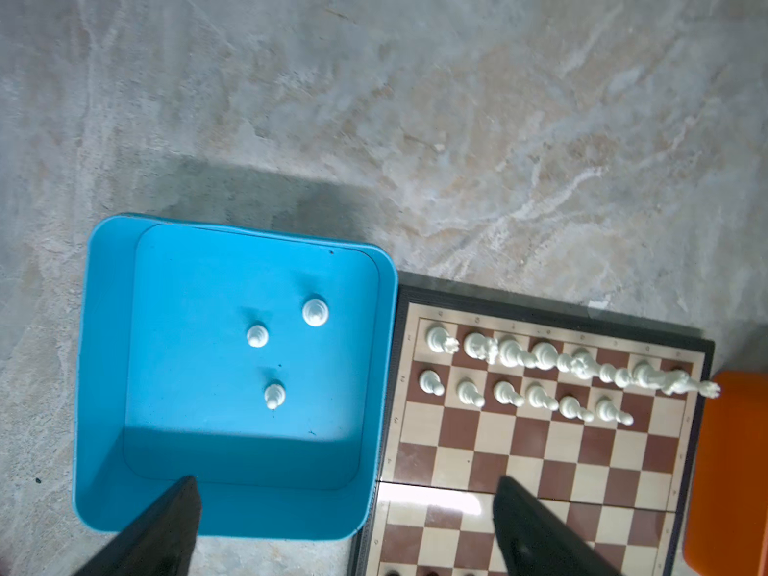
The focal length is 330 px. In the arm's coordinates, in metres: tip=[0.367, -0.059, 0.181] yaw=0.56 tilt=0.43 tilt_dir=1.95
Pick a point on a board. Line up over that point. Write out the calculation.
Board: at (608, 474)
Going straight down, the gripper lands at: (325, 361)
Gap right in the image: about 0.242 m
Gap up in the image: about -0.095 m
Image right, in the arm's axes = (cos(yaw), sin(yaw)) = (cos(0.56), sin(0.56)) = (0.847, 0.531)
Image up, in the arm's axes = (-sin(yaw), cos(yaw)) = (-0.531, 0.847)
Move = gap right * image right + gap up * image up = 0.242 * (0.847, 0.531) + (-0.095) * (-0.531, 0.847) = (0.255, 0.048) m
Target = tip + move = (0.367, -0.059) + (0.255, 0.048) = (0.622, -0.011) m
Length of the move = sqrt(0.255^2 + 0.048^2) = 0.259 m
Already lined up (within 0.02 m)? 0.259 >= 0.02, so no
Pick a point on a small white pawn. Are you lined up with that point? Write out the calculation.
Small white pawn: at (429, 381)
Going straight down, the gripper lands at: (325, 361)
Gap right in the image: about 0.078 m
Gap up in the image: about -0.011 m
Image right, in the arm's axes = (cos(yaw), sin(yaw)) = (cos(0.56), sin(0.56)) = (0.847, 0.531)
Image up, in the arm's axes = (-sin(yaw), cos(yaw)) = (-0.531, 0.847)
Move = gap right * image right + gap up * image up = 0.078 * (0.847, 0.531) + (-0.011) * (-0.531, 0.847) = (0.072, 0.032) m
Target = tip + move = (0.367, -0.059) + (0.072, 0.032) = (0.439, -0.027) m
Length of the move = sqrt(0.072^2 + 0.032^2) = 0.079 m
Lined up (within 0.02 m)? 0.079 >= 0.02, so no
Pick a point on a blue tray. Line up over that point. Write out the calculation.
Blue tray: at (174, 415)
Going straight down, the gripper lands at: (325, 361)
Gap right in the image: about -0.115 m
Gap up in the image: about -0.037 m
Image right, in the arm's axes = (cos(yaw), sin(yaw)) = (cos(0.56), sin(0.56)) = (0.847, 0.531)
Image up, in the arm's axes = (-sin(yaw), cos(yaw)) = (-0.531, 0.847)
Move = gap right * image right + gap up * image up = -0.115 * (0.847, 0.531) + (-0.037) * (-0.531, 0.847) = (-0.078, -0.092) m
Target = tip + move = (0.367, -0.059) + (-0.078, -0.092) = (0.289, -0.151) m
Length of the move = sqrt((-0.078)^2 + (-0.092)^2) = 0.121 m
Already lined up (within 0.02 m)? 0.121 >= 0.02, so no
